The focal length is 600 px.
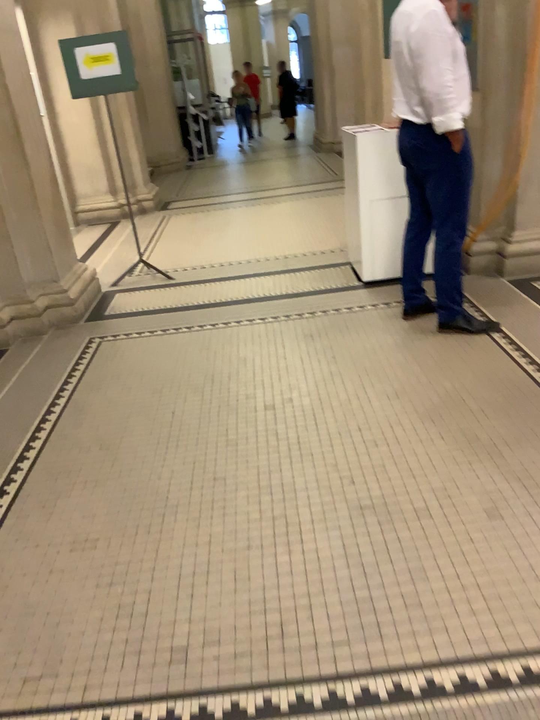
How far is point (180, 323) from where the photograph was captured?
13.0 feet

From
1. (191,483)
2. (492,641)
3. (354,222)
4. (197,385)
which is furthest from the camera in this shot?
(354,222)

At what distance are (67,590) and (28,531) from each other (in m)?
0.39

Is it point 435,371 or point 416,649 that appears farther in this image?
point 435,371

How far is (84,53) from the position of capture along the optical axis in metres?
4.35

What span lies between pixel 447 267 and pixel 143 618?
2.28 meters

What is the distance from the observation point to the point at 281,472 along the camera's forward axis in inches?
92.3

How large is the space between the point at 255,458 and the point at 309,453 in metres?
0.22

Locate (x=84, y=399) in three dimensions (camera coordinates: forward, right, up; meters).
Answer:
(3.09, -0.95, -0.24)

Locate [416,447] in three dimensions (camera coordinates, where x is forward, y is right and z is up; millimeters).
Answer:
(2393, 588, -379)

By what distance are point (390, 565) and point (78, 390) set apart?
1.99 meters

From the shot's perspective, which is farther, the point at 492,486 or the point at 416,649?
the point at 492,486

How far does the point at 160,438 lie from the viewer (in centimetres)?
266

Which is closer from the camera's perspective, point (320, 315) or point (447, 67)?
point (447, 67)

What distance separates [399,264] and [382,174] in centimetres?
59

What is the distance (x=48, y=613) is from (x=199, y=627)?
484 mm

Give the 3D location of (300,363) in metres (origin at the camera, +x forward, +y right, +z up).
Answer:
(3.23, 0.17, -0.06)

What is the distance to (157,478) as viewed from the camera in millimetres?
2389

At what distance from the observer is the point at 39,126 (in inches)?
153

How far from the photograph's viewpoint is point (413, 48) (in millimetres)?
2701

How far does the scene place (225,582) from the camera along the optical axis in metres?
1.85

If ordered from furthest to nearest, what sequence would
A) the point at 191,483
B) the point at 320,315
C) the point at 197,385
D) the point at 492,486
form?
the point at 320,315, the point at 197,385, the point at 191,483, the point at 492,486

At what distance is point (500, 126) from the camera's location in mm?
3744
